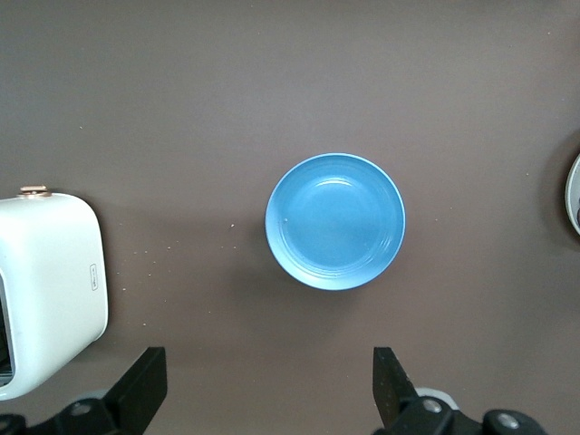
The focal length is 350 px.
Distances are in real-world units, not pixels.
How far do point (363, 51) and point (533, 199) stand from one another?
0.331 m

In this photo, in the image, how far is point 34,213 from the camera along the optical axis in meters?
0.410

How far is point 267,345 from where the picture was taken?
55.7 cm

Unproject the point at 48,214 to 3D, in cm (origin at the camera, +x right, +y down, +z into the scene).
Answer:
(-29.9, -0.9, 42.6)

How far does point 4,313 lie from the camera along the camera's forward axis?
1.235 ft

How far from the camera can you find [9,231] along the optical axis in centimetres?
36.8

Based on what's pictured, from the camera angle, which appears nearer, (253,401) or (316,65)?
(316,65)

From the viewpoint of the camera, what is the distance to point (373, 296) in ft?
1.781

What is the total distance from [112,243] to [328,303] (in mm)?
342

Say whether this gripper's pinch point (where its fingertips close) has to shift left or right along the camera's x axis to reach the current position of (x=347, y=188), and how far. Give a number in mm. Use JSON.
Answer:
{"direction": "right", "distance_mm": 89}

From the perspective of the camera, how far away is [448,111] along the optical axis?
1.630ft

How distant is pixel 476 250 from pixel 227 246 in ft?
1.235

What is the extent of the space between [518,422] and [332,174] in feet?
1.402

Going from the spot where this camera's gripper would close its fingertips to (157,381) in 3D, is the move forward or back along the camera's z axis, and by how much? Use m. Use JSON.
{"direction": "back", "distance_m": 0.023}

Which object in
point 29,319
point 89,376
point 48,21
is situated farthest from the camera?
point 89,376

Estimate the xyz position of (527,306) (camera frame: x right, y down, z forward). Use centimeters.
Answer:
(36.8, 13.4, 54.5)

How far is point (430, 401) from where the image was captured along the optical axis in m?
0.105

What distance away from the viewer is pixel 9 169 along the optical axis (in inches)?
20.17

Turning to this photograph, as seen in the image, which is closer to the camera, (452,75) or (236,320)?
(452,75)

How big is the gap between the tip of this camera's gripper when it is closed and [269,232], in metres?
0.342

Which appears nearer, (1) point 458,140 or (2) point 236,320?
(1) point 458,140

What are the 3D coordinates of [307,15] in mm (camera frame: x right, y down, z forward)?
(20, -281, 477)

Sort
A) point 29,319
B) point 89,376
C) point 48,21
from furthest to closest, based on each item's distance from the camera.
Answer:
point 89,376 → point 48,21 → point 29,319

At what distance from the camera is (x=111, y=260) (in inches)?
21.04

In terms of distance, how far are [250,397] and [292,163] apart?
1.260 feet

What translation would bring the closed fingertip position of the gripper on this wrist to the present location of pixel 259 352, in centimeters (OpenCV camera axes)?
(-4.3, 14.7, 39.5)

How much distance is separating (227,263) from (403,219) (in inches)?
10.49
